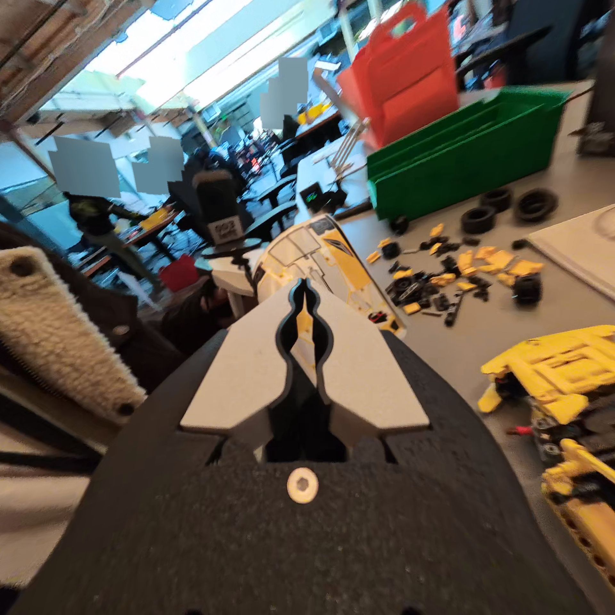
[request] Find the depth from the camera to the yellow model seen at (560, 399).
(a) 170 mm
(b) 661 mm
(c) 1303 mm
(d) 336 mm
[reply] a
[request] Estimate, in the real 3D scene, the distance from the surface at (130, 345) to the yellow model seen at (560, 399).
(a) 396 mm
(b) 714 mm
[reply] a
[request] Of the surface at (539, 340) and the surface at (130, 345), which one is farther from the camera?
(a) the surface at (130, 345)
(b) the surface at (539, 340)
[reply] a
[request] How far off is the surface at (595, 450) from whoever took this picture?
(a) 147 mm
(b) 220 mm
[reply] a
